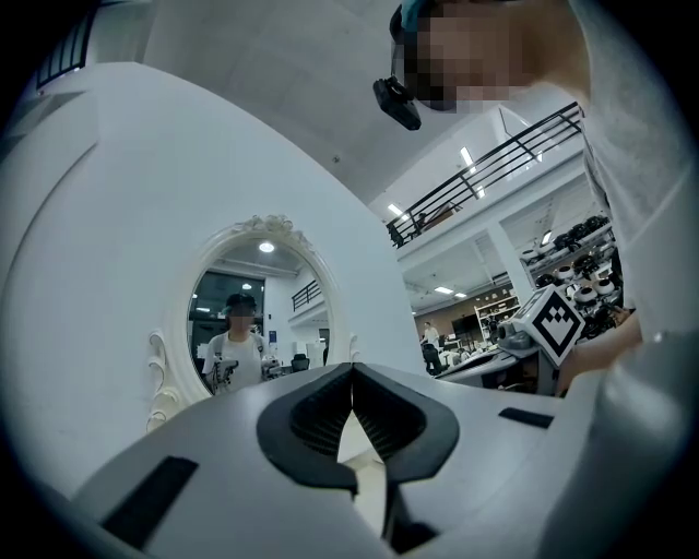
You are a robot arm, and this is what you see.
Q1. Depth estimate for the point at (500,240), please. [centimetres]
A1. 202.9 centimetres.

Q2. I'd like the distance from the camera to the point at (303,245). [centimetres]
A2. 61.1 centimetres.

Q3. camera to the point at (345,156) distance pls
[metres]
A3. 3.644 metres.

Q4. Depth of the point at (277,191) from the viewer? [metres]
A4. 0.651 metres.

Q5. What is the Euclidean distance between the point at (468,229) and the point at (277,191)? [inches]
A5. 118.4 inches.

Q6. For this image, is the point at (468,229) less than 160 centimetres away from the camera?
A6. No.

